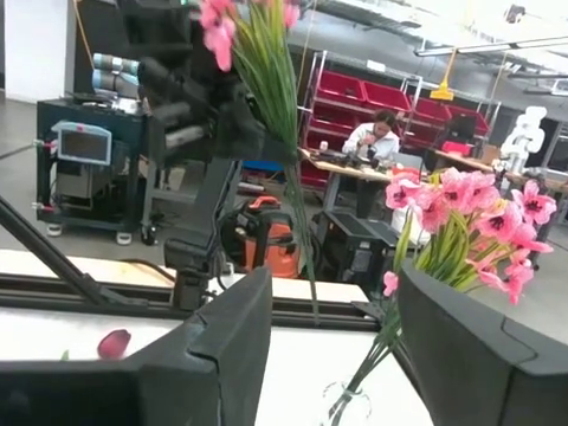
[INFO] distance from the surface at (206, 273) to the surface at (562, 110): 5.72 m
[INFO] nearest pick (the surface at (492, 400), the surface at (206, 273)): the surface at (492, 400)
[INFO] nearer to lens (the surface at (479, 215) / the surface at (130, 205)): the surface at (479, 215)
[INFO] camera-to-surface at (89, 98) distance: 2.59 m
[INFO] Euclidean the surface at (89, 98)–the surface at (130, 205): 0.76 m
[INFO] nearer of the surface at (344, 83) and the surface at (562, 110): the surface at (344, 83)
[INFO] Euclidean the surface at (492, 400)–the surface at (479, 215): 0.23 m
